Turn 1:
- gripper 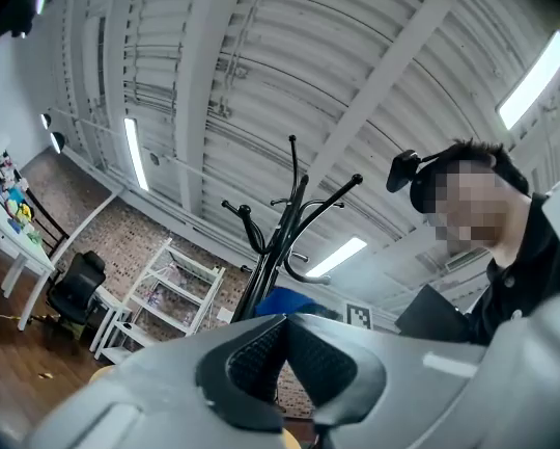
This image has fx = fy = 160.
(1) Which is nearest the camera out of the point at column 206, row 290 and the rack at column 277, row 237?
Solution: The rack at column 277, row 237
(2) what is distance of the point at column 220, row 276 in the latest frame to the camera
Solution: 2.12 meters
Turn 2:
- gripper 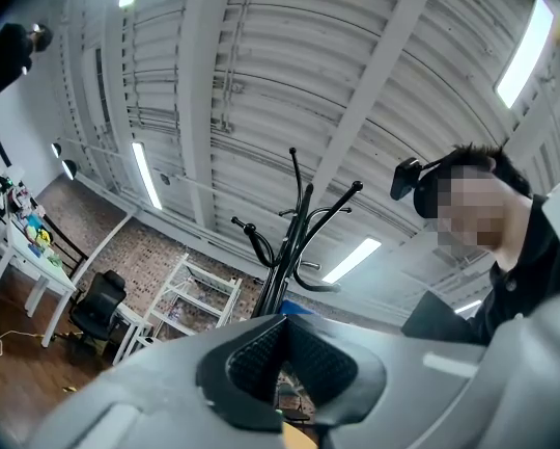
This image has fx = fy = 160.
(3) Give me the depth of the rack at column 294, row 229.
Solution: 0.40 meters
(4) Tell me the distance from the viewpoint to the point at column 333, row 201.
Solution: 2.05 meters
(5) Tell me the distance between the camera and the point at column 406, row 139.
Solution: 1.23 meters
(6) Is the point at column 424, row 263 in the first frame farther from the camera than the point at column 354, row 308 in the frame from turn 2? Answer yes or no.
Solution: No
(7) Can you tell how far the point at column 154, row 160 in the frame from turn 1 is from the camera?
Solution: 1.77 meters
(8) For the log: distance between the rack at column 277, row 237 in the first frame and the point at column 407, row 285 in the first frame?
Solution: 3.92 meters
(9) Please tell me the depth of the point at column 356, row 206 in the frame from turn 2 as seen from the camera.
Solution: 1.96 meters
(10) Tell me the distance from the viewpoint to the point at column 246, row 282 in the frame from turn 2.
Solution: 2.90 meters
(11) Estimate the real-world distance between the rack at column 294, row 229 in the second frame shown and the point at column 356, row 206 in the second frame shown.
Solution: 1.86 meters
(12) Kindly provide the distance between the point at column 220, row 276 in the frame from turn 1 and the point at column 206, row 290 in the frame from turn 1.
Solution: 0.71 meters
